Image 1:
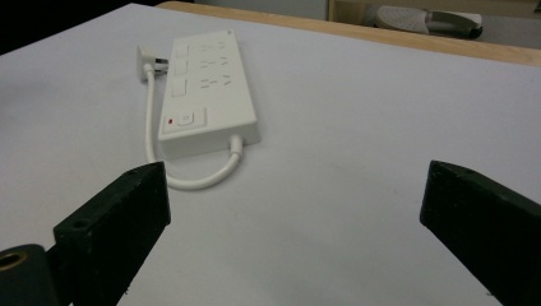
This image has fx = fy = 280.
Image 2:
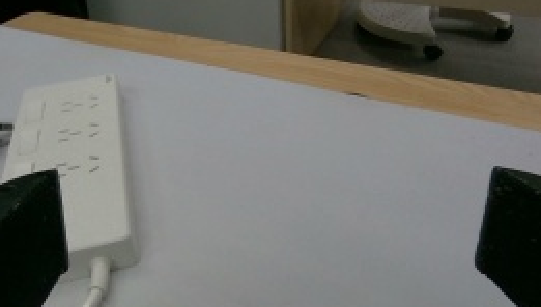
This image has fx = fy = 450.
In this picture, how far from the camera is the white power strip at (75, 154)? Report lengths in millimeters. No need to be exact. 312 mm.
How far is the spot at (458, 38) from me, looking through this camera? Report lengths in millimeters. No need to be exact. 1851 mm.
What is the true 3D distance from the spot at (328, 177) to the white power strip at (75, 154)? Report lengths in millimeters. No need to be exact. 182 mm.
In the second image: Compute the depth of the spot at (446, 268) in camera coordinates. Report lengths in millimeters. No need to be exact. 261 mm.
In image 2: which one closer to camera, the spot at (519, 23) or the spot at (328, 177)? The spot at (328, 177).
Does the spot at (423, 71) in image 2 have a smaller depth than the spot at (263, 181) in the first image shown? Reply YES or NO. NO.
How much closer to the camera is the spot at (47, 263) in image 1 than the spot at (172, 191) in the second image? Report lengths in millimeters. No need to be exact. 262 mm.
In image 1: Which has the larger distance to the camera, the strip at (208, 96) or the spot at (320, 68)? The spot at (320, 68).
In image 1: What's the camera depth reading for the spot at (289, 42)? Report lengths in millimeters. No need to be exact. 393 mm.
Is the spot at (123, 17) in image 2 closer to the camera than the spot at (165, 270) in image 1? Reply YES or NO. NO.
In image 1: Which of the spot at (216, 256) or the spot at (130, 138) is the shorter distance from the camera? The spot at (216, 256).
